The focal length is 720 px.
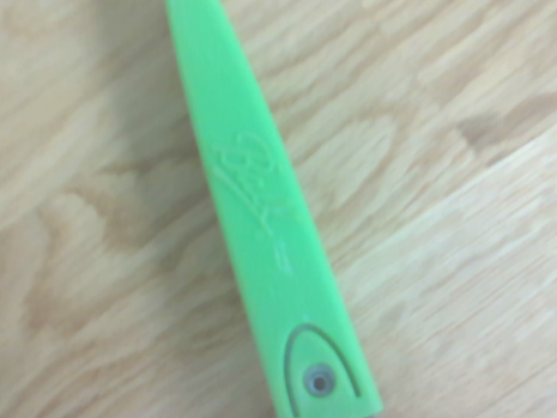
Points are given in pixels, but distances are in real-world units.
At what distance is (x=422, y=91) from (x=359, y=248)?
4.0cm

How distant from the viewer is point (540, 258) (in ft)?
0.533

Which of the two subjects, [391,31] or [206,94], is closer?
[206,94]

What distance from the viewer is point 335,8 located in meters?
0.172

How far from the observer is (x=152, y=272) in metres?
0.158

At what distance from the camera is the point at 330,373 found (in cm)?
13.2

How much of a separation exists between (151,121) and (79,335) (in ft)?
0.164

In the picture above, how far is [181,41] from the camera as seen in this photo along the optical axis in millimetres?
149

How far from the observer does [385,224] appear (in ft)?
0.533

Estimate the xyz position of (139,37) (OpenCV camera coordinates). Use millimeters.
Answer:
(-32, -40, 169)

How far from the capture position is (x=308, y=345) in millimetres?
133

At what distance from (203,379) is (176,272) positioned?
0.93 inches

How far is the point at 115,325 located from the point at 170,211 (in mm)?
27

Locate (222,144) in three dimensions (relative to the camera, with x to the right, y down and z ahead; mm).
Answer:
(-11, -13, 142)

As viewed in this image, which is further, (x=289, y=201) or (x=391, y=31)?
(x=391, y=31)

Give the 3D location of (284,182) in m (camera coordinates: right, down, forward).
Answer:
(0.001, -0.005, 0.140)

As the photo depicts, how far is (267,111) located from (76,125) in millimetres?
48

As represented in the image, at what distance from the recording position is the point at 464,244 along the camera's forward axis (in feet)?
0.533

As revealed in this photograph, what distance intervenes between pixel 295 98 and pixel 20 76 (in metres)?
0.063

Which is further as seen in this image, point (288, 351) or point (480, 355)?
point (480, 355)

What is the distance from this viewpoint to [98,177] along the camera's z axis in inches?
6.36
